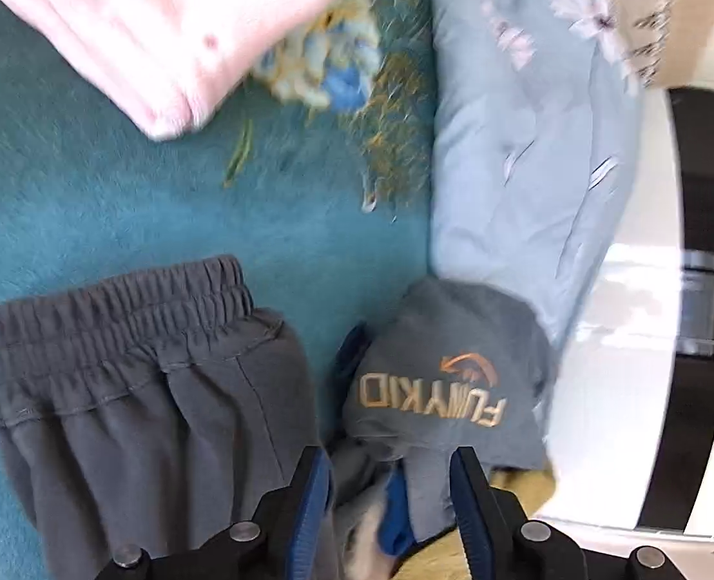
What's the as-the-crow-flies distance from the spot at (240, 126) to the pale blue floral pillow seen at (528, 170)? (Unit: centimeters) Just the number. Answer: 51.8
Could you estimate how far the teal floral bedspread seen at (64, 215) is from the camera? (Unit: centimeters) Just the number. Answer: 15.1
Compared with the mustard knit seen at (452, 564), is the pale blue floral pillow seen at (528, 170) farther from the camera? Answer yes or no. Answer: yes
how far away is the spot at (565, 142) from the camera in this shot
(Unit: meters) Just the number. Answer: 0.589
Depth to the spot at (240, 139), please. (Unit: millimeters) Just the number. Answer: 246
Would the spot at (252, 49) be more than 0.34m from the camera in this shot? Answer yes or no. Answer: no
